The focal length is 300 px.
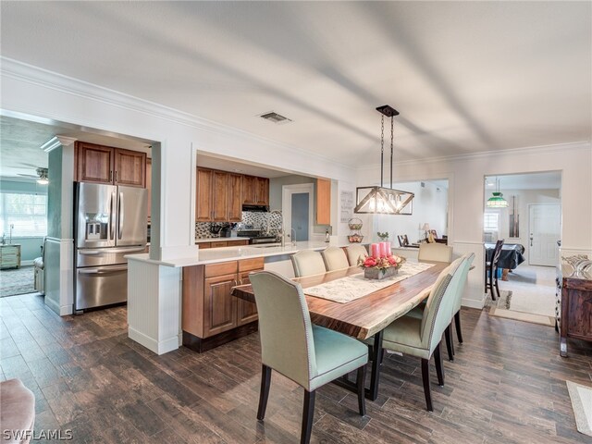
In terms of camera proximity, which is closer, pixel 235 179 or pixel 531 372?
pixel 531 372

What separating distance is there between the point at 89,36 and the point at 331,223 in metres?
4.29

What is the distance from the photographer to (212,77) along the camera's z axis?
2229 millimetres

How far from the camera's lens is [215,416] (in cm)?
199

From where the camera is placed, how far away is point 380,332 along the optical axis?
2160 millimetres

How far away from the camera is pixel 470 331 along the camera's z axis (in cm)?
359

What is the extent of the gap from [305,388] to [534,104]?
2999mm

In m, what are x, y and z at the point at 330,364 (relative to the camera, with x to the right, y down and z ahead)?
(0.20, 0.83, 1.76)

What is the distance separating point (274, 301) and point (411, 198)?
7.30 ft

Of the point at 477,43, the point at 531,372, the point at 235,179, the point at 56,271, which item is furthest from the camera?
the point at 235,179

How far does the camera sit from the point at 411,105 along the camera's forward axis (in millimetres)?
2689

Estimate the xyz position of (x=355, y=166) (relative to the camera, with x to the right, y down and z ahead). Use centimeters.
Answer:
(112, -103, 566)

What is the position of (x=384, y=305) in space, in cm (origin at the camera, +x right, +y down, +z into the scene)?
(57, 54, 196)

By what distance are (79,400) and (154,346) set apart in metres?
0.80

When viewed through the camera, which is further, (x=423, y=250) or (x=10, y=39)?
(x=423, y=250)

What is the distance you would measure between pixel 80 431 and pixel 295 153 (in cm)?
362

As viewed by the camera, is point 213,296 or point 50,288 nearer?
point 213,296

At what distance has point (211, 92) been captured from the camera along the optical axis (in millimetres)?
2508

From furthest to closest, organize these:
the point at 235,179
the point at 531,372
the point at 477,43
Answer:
the point at 235,179 > the point at 531,372 > the point at 477,43

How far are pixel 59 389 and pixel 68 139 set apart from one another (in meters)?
3.14

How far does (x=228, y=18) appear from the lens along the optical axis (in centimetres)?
156

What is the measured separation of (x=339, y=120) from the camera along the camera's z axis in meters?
3.14

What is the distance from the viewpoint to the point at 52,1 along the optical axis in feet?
4.78
